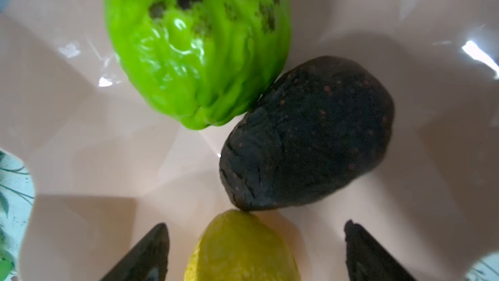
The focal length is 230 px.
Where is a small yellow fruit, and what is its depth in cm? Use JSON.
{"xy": [241, 263], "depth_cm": 9.4}
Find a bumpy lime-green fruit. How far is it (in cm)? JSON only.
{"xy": [195, 38], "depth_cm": 6.3}
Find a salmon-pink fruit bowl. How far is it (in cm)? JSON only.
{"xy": [86, 126], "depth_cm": 12.7}
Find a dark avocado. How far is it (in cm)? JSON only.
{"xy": [304, 151], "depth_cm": 8.3}
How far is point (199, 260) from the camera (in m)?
0.098
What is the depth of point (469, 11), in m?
0.082
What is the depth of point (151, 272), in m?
0.081
